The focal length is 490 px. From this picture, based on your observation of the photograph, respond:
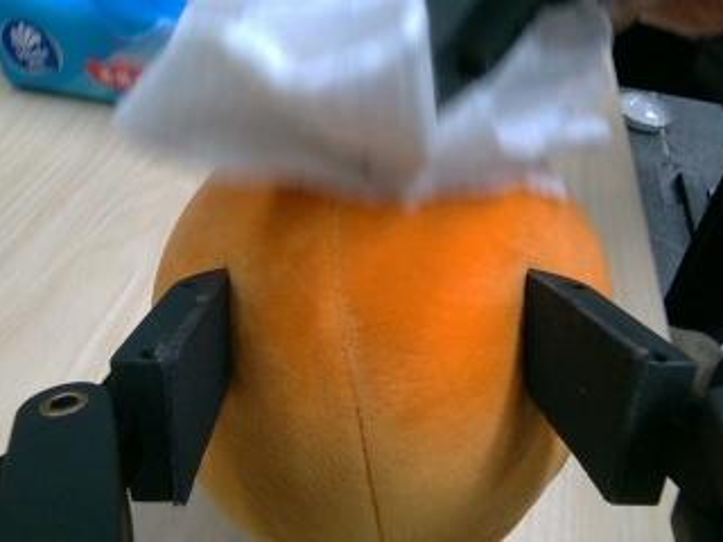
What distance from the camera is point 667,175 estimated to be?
1.350 metres

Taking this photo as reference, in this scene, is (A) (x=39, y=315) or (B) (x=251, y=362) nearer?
(B) (x=251, y=362)

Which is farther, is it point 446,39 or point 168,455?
point 446,39

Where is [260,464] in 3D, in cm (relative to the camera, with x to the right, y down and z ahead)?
(-1.7, 3.3, 8.2)

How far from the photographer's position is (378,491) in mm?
77

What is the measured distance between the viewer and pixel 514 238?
0.089 meters

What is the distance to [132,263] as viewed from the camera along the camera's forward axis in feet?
0.678

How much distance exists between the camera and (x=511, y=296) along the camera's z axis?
0.087 meters

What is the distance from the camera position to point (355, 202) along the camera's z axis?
83mm

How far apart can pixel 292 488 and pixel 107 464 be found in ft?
0.119

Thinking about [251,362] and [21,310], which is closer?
[251,362]

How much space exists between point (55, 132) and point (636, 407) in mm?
292

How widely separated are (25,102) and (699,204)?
1447 millimetres

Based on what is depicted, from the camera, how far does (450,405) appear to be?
0.079 meters

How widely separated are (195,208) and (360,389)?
0.052m

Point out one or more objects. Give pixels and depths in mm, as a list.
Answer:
- orange plush ball [385,373]: 77 mm

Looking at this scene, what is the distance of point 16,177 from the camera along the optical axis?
0.758 ft

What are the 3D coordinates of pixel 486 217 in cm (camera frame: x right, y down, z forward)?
(2.2, -0.9, 8.8)
